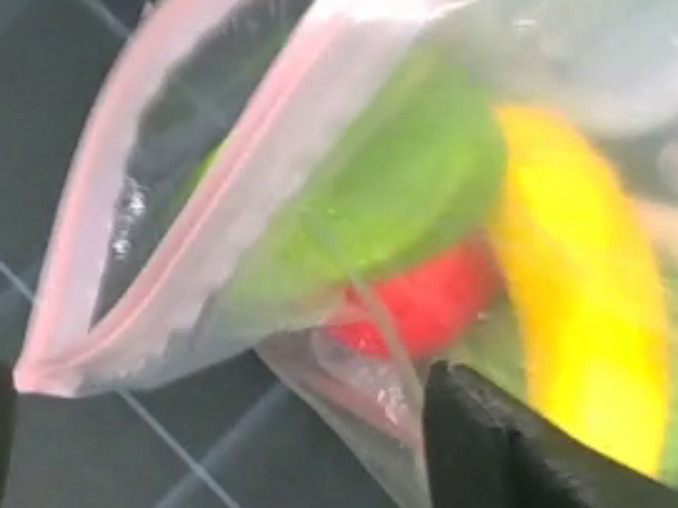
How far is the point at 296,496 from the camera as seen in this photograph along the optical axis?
378mm

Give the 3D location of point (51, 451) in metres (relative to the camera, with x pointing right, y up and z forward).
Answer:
(-0.115, -0.079, 0.379)

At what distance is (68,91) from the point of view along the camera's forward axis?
41.8cm

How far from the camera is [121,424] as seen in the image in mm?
382

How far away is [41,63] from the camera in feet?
1.381

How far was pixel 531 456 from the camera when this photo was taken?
10.6 centimetres

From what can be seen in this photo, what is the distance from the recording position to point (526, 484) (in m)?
0.102

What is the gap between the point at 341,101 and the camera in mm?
163

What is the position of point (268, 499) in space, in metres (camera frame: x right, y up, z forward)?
(-0.028, -0.095, 0.378)

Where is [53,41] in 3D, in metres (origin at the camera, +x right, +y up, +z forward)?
(-0.127, 0.094, 0.424)

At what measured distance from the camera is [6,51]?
16.62 inches

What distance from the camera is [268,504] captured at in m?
0.377
